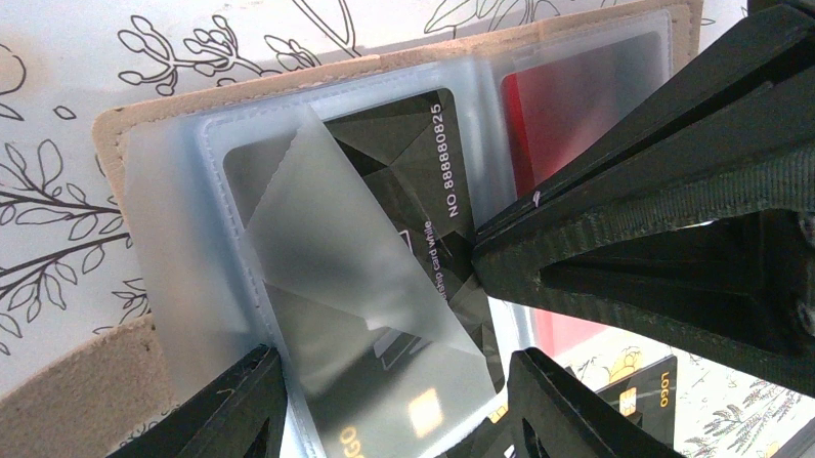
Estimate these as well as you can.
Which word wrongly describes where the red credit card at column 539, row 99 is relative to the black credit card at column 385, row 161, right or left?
Left.
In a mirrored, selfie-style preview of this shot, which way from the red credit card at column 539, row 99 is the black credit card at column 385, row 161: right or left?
Right.
